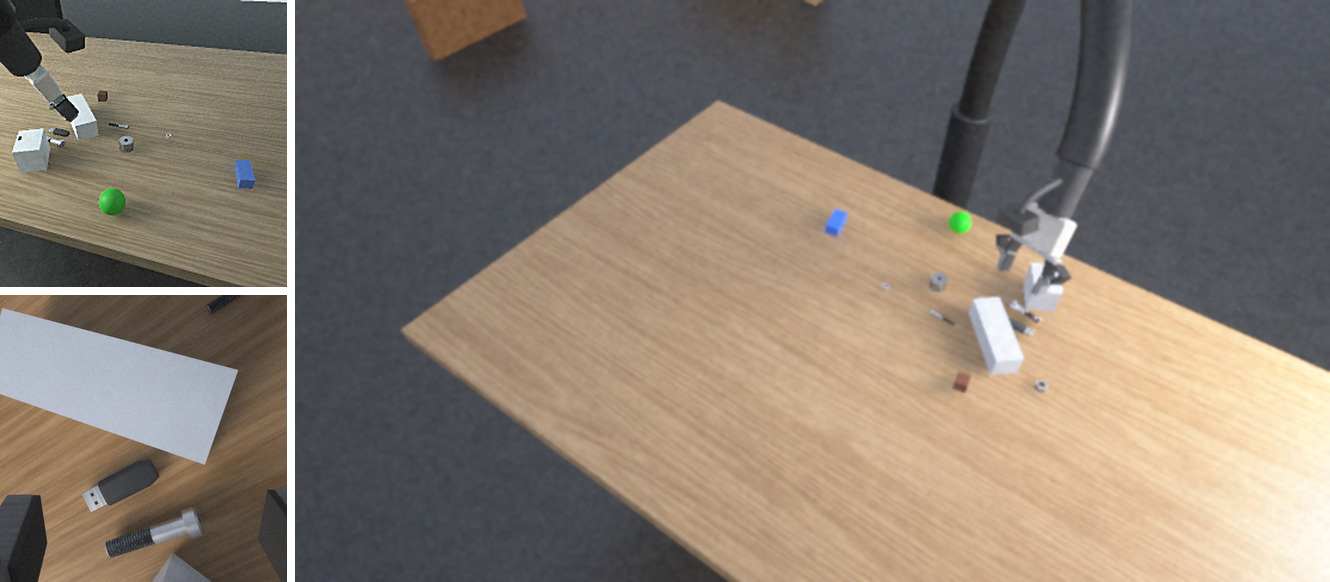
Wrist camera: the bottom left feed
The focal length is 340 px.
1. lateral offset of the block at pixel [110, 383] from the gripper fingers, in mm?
Maybe 14 millimetres left.
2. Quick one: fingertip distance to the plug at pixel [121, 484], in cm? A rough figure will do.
8 centimetres, roughly.
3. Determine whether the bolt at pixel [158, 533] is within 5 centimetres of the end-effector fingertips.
no
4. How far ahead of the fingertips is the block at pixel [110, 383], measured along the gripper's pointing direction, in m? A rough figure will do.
0.07 metres or so.
